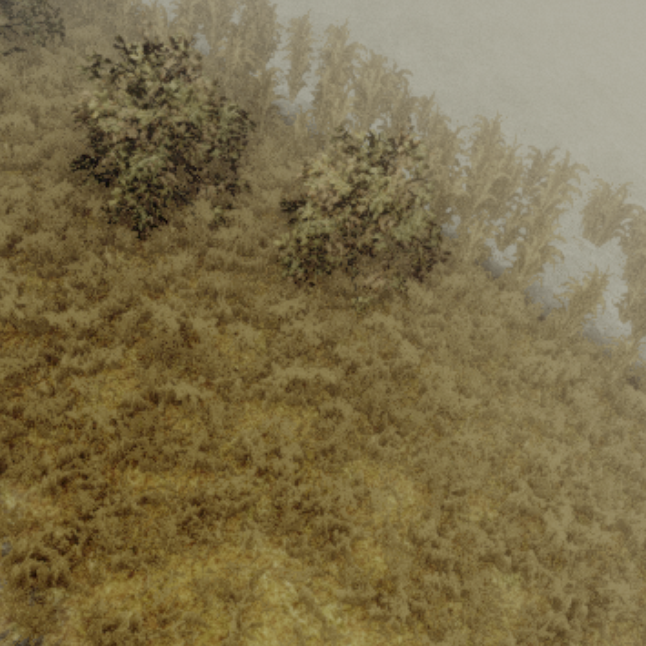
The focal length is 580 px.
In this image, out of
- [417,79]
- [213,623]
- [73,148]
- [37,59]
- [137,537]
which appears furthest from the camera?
[417,79]

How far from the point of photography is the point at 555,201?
40.9 feet

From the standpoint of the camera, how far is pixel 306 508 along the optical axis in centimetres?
759

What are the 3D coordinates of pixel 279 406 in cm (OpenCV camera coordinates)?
(-58, 120, 874)

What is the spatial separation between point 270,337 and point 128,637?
4.53 meters

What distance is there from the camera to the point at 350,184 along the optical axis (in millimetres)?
9122

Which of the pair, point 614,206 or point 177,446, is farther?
point 614,206

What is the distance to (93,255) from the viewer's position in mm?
9363

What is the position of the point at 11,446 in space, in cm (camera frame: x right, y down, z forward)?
(-371, 147, 769)

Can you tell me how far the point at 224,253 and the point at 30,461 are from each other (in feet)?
14.6

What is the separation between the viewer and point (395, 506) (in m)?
7.97

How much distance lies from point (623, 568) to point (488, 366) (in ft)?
12.0

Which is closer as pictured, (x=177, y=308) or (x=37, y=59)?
(x=177, y=308)

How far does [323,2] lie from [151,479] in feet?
64.4

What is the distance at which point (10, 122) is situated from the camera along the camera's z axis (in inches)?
447

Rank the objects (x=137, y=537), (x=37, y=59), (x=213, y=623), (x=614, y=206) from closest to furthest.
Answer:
(x=213, y=623)
(x=137, y=537)
(x=614, y=206)
(x=37, y=59)

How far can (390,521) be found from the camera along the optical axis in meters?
7.82

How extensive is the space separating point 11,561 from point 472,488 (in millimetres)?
5471

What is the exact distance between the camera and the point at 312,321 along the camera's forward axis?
9348 millimetres

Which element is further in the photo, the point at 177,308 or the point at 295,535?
the point at 177,308

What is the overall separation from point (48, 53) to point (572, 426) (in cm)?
1312

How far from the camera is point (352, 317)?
367 inches

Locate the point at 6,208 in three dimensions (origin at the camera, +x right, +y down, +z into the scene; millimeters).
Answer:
(-5038, -1890, 10005)
